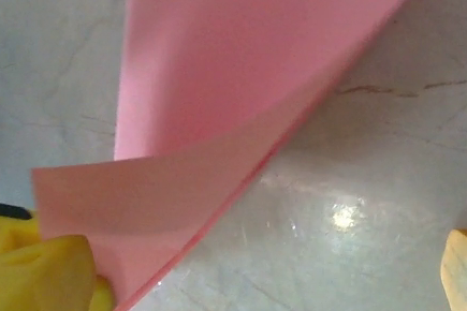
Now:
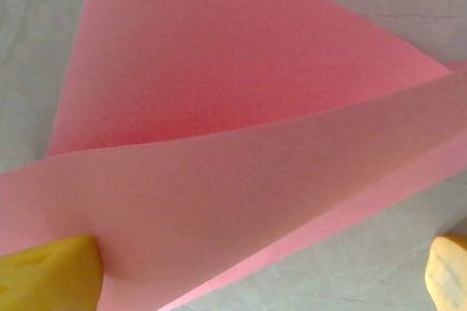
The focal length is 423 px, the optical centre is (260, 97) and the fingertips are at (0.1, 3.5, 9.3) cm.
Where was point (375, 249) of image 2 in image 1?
[395, 223]
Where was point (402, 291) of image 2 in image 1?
[418, 272]
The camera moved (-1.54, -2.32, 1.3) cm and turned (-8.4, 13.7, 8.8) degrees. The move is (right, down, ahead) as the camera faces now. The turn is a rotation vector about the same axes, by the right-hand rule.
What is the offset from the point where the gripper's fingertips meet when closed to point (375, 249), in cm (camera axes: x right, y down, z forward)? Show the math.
Same point in image 1: (395, 223)
Lens distortion: small
Without the rotation = (395, 223) rotated by (8.4, -13.7, -8.8) degrees = (299, 141)
Disparity in y = 141 - 249 = -108 px
Pixels from centre = 141 - 97 = 44 px
Depth = (focal length · move down - pixels from centre · move ahead) / disparity = (423 · (-2.32) - 44 · 1.3) / (-108) = (-981.36 - 57.2) / (-108) = -1038.56 / (-108) = 9.6 cm
Right of the camera = (x - centre x) · depth / focal length = (375 - 260) · 9.6 / 423 = 2.6 cm
Down from the camera = (y - centre y) · depth / focal length = (249 - 97) · 9.6 / 423 = 3.4 cm
Offset = (right, down, depth) - fingertips = (2.6, 3.4, 9.6) - (0.1, 3.5, 9.3) = (2.5, -0.1, 0.3) cm
Between the fingers? maybe
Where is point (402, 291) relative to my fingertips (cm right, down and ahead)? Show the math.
Same point in image 1: (418, 272)
Lens distortion: small
Without the rotation = (418, 272) rotated by (8.4, -13.7, -8.8) degrees = (324, 179)
Disparity in y = 179 - 291 = -112 px
Pixels from centre = 179 - 97 = 82 px
Depth = (focal length · move down - pixels from centre · move ahead) / disparity = (423 · (-2.32) - 82 · 1.3) / (-112) = (-981.36 - 106.6) / (-112) = -1087.96 / (-112) = 9.7 cm
Right of the camera = (x - centre x) · depth / focal length = (402 - 260) · 9.7 / 423 = 3.3 cm
Down from the camera = (y - centre y) · depth / focal length = (291 - 97) · 9.7 / 423 = 4.4 cm
Offset = (right, down, depth) - fingertips = (3.3, 4.4, 9.7) - (0.1, 3.5, 9.3) = (3.2, 0.9, 0.4) cm
Between the fingers? maybe
